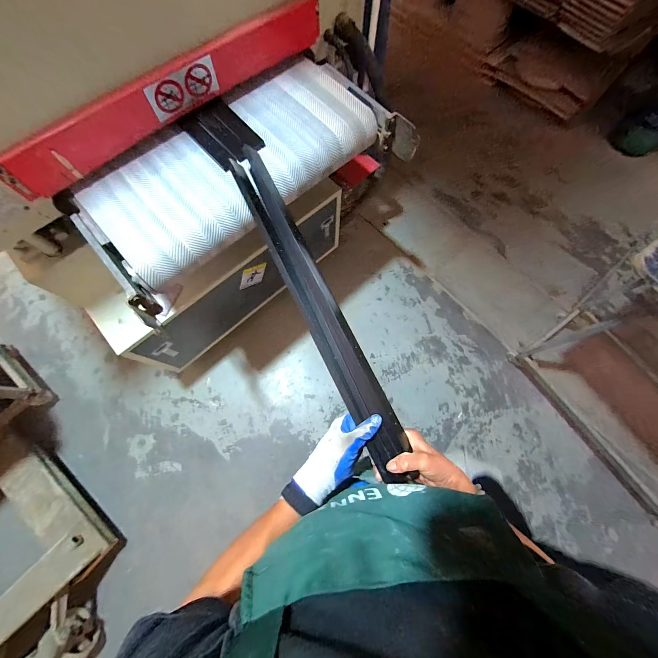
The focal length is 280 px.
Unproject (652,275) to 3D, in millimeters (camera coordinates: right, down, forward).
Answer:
(832, -137, 724)

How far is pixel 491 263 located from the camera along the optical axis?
1.790 m

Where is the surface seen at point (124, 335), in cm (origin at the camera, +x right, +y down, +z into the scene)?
(-73.2, 2.4, 101.1)

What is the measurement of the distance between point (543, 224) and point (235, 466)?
2.352 meters

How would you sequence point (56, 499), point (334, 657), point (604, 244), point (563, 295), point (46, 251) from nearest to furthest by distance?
1. point (334, 657)
2. point (46, 251)
3. point (56, 499)
4. point (563, 295)
5. point (604, 244)

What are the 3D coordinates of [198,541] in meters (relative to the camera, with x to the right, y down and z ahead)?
(-0.648, 1.050, 1.394)

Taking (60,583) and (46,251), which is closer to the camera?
(46,251)

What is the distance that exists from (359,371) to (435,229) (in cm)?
161.6

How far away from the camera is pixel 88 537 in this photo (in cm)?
121.8

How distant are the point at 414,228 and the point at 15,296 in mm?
2615

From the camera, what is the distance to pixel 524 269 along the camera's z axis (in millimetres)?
1774

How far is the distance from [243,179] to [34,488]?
1811 millimetres

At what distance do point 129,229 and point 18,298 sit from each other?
185.5 cm

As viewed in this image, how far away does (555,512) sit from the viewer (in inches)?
53.48

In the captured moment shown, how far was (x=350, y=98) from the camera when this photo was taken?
80.9 centimetres

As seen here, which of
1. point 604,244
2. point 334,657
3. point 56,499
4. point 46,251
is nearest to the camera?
point 334,657

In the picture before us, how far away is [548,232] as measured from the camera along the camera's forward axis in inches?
72.22

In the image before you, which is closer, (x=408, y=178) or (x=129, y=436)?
(x=129, y=436)

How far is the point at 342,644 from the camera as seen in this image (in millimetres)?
171

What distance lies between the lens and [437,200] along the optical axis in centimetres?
184.8

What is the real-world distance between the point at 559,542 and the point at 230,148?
1.997m

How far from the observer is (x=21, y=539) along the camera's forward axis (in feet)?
4.477

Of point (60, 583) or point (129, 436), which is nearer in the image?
point (60, 583)
